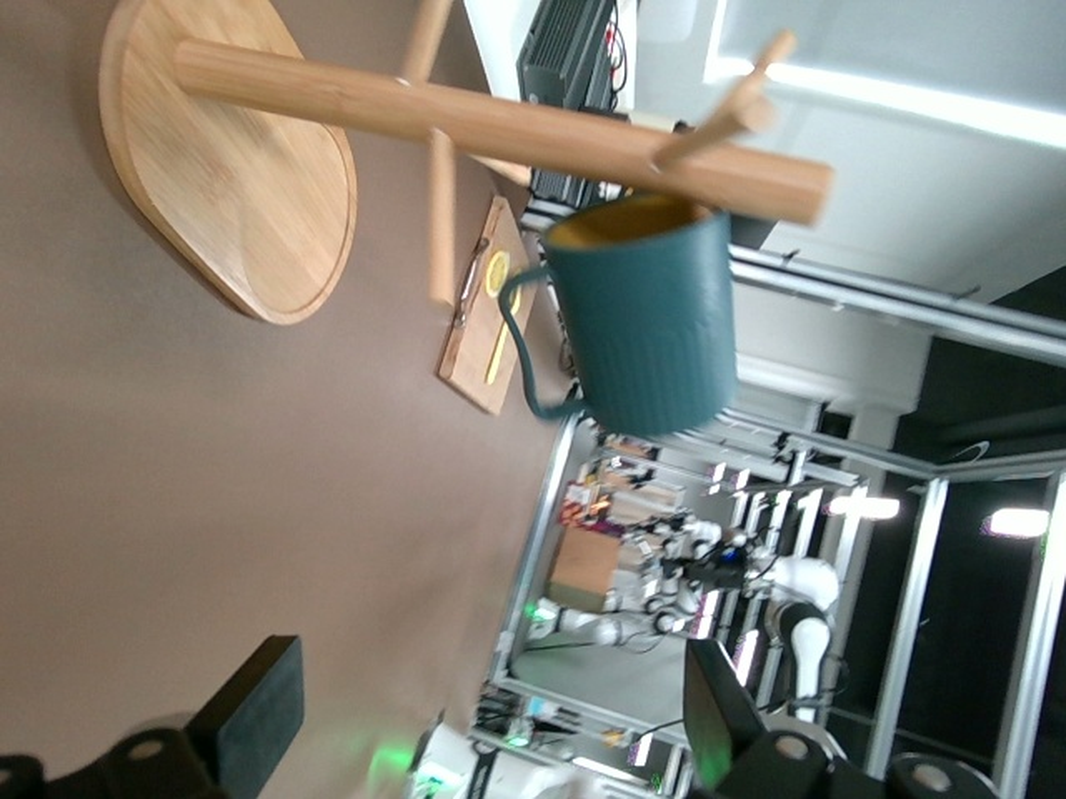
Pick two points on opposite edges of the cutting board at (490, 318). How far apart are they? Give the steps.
Physical span ≈ 24.4 cm
Opposite edges: (467, 397), (517, 226)
Span in the image = √((517 - 467)² + (397 - 226)²) = 178 px
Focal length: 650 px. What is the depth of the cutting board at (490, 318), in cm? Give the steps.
Depth = focal length · physical span / span in the image = 650 · 24.4 / 178 = 89.1 cm
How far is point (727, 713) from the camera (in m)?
0.116
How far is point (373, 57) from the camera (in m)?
0.449
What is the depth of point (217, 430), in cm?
39.0
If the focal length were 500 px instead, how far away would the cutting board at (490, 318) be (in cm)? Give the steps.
Depth = focal length · physical span / span in the image = 500 · 24.4 / 178 = 68.5 cm
